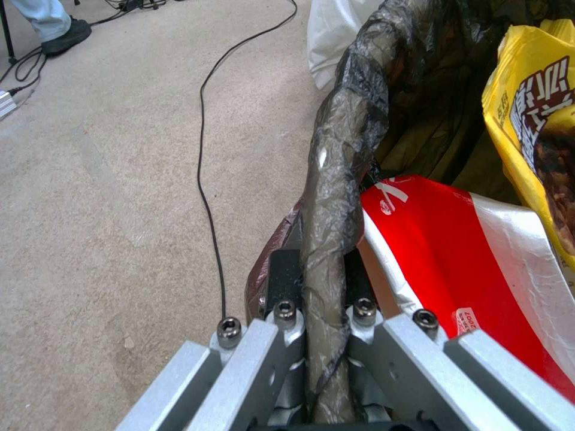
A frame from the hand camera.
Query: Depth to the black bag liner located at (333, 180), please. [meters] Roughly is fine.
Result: ~0.12 meters.
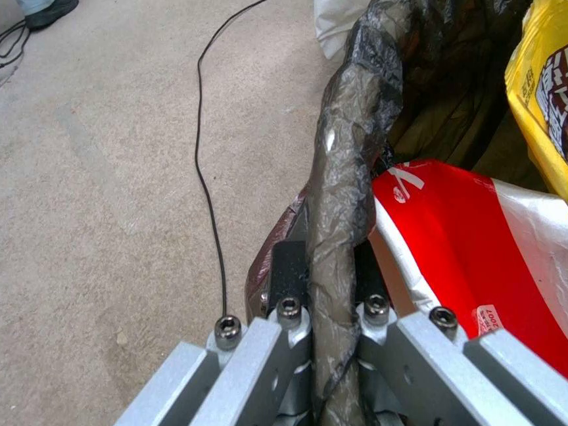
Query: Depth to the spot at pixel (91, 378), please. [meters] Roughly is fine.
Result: ~0.44 meters.
